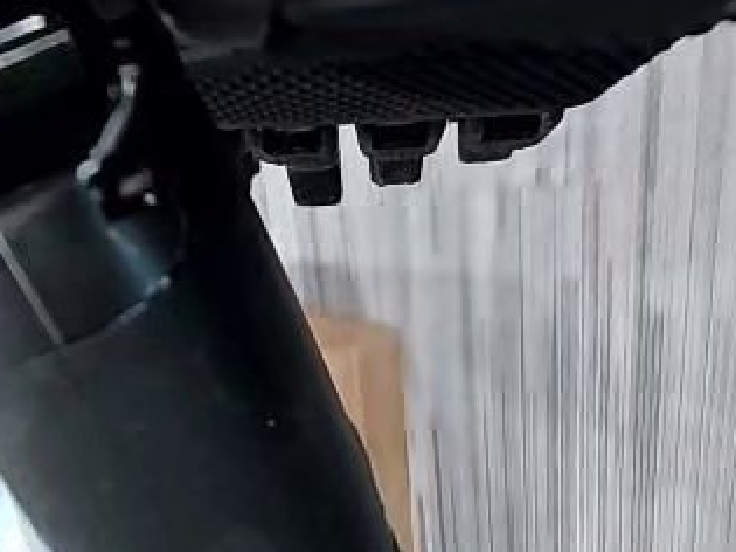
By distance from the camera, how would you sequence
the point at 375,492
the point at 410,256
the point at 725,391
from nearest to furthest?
the point at 375,492 → the point at 725,391 → the point at 410,256

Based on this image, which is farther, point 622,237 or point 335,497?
point 622,237

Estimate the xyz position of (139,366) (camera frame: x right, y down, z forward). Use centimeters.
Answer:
(-2.0, 0.8, 6.0)

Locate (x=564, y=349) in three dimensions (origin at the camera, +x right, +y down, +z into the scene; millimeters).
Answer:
(217, 83, 799)

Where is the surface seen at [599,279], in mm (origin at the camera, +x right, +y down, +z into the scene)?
(237, 6, 755)

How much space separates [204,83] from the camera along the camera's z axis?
2.90 inches

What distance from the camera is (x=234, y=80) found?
74mm

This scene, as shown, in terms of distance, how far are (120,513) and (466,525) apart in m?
0.962

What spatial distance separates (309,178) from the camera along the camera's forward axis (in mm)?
146

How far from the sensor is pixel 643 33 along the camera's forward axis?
67mm

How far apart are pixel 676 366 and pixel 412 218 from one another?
365mm

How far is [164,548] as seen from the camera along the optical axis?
6.5cm

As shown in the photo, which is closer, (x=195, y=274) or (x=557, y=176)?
(x=195, y=274)

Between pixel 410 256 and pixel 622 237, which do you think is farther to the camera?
pixel 410 256

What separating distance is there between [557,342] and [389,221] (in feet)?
0.923

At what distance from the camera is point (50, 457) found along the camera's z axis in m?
0.062

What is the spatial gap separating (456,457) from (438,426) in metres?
0.048

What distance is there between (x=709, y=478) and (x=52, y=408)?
76.4 cm

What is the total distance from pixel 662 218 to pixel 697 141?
7.3 cm

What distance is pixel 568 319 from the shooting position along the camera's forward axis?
787 mm

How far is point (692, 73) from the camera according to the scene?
0.656 meters

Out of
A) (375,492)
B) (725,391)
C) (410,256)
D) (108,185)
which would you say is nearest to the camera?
(108,185)

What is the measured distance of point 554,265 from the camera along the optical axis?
2.586ft
